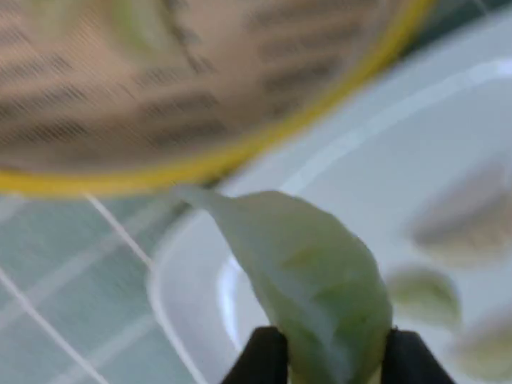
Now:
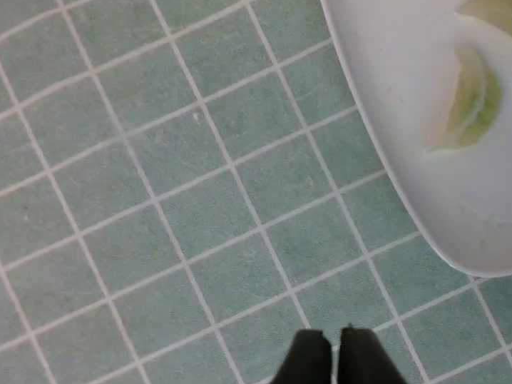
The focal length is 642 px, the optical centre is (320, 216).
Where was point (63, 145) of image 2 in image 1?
out of view
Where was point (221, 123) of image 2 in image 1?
out of view
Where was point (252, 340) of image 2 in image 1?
out of view
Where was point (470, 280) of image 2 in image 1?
out of view
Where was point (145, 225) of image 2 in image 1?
out of view
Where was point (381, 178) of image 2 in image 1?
out of view
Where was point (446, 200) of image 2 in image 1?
out of view
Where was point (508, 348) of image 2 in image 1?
out of view
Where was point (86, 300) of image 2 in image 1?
out of view
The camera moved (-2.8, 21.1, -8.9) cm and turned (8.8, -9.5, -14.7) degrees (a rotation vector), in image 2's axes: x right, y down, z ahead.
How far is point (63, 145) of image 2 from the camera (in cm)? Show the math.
In image 1: out of view, so can't triangulate
Estimated depth ≈ 36.2 cm
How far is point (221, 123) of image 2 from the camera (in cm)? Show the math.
In image 1: out of view, so can't triangulate
Estimated depth ≈ 36.3 cm
